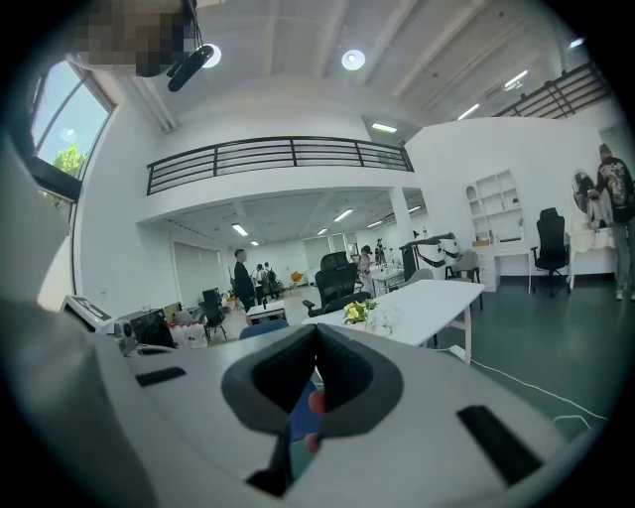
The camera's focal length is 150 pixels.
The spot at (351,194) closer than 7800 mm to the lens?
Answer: Yes
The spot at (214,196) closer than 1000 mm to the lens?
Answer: No
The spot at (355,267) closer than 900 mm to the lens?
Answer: No
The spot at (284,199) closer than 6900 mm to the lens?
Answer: Yes
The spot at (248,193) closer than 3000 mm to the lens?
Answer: Yes
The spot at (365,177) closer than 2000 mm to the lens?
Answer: No
